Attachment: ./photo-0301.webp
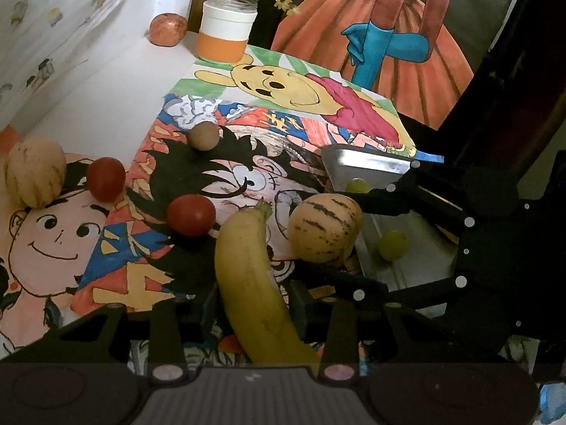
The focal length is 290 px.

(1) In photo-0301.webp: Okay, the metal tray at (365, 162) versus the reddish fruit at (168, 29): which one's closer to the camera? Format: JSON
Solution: {"answer": "metal tray"}
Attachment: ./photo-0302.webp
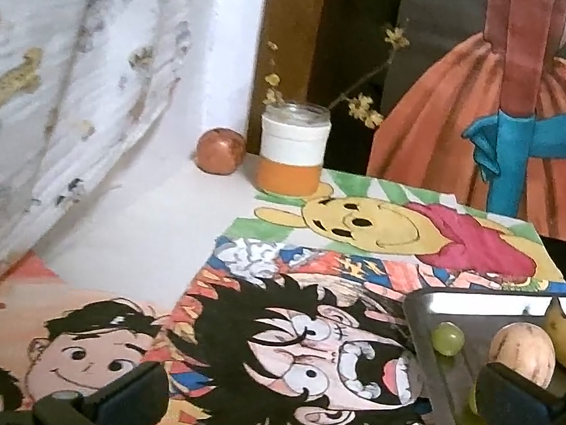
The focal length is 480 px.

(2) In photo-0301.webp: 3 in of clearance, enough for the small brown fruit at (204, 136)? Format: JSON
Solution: {"answer": true}
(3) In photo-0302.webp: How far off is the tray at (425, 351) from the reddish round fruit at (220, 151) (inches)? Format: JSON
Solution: {"answer_in": 15.6}
